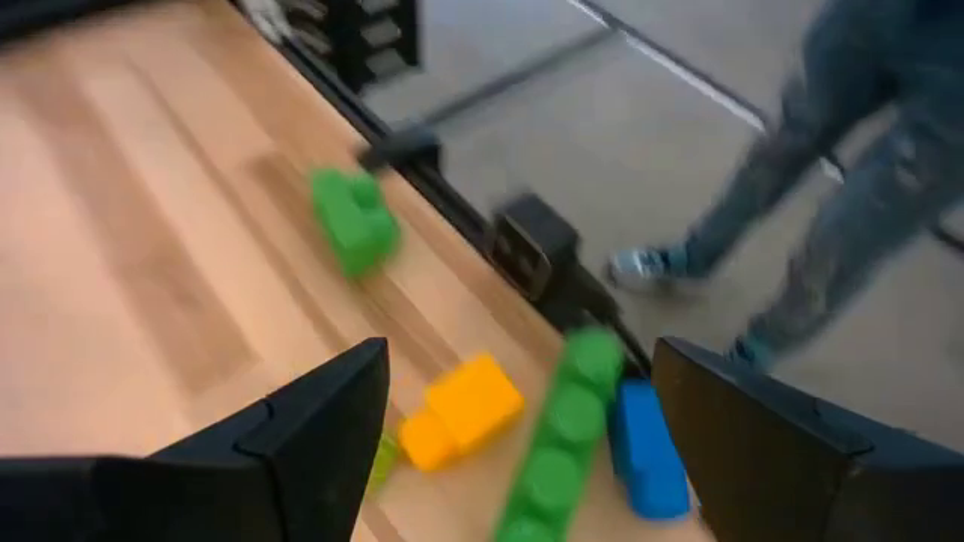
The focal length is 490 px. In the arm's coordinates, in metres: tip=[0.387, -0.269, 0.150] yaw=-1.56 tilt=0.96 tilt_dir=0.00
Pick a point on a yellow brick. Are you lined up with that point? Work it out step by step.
Yellow brick: pixel (470, 407)
Going straight down, the gripper lands at: (503, 497)
Offset right in the picture: about -0.016 m
Offset up in the picture: about 0.033 m
Picture right, in the arm's axes = (cos(yaw), sin(yaw)) = (cos(-1.56), sin(-1.56)) = (0.011, -1.000)
Picture up, in the arm's axes = (-sin(yaw), cos(yaw)) = (1.000, 0.011)
Move = offset right * picture right + offset up * picture up = -0.016 * (0.011, -1.000) + 0.033 * (1.000, 0.011) = (0.033, 0.016) m
Target = tip + move = (0.387, -0.269) + (0.033, 0.016) = (0.420, -0.253) m
Length of the move = sqrt(0.033^2 + 0.016^2) = 0.037 m
Lined up (within 0.02 m)? 0.037 >= 0.02, so no
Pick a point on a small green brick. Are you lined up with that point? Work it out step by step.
Small green brick: pixel (354, 222)
Going straight down, the gripper lands at: (503, 497)
Offset right in the picture: about -0.084 m
Offset up in the picture: about 0.139 m
Picture right, in the arm's axes = (cos(yaw), sin(yaw)) = (cos(-1.56), sin(-1.56)) = (0.011, -1.000)
Picture up, in the arm's axes = (-sin(yaw), cos(yaw)) = (1.000, 0.011)
Move = offset right * picture right + offset up * picture up = -0.084 * (0.011, -1.000) + 0.139 * (1.000, 0.011) = (0.138, 0.086) m
Target = tip + move = (0.387, -0.269) + (0.138, 0.086) = (0.525, -0.183) m
Length of the move = sqrt(0.138^2 + 0.086^2) = 0.163 m
Lined up (within 0.02 m)? 0.163 >= 0.02, so no
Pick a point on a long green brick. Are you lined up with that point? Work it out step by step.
Long green brick: pixel (556, 441)
Going straight down, the gripper lands at: (503, 497)
Offset right in the picture: about 0.023 m
Offset up in the picture: about 0.018 m
Picture right, in the arm's axes = (cos(yaw), sin(yaw)) = (cos(-1.56), sin(-1.56)) = (0.011, -1.000)
Picture up, in the arm's axes = (-sin(yaw), cos(yaw)) = (1.000, 0.011)
Move = offset right * picture right + offset up * picture up = 0.023 * (0.011, -1.000) + 0.018 * (1.000, 0.011) = (0.018, -0.023) m
Target = tip + move = (0.387, -0.269) + (0.018, -0.023) = (0.405, -0.292) m
Length of the move = sqrt(0.018^2 + (-0.023)^2) = 0.029 m
Lined up (within 0.02 m)? 0.029 >= 0.02, so no
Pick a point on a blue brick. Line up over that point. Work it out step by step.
Blue brick: pixel (648, 446)
Going straight down, the gripper lands at: (503, 497)
Offset right in the picture: about 0.065 m
Offset up in the picture: about 0.016 m
Picture right, in the arm's axes = (cos(yaw), sin(yaw)) = (cos(-1.56), sin(-1.56)) = (0.011, -1.000)
Picture up, in the arm's axes = (-sin(yaw), cos(yaw)) = (1.000, 0.011)
Move = offset right * picture right + offset up * picture up = 0.065 * (0.011, -1.000) + 0.016 * (1.000, 0.011) = (0.017, -0.065) m
Target = tip + move = (0.387, -0.269) + (0.017, -0.065) = (0.404, -0.334) m
Length of the move = sqrt(0.017^2 + (-0.065)^2) = 0.067 m
Lined up before the move (within 0.02 m)? 0.067 >= 0.02, so no
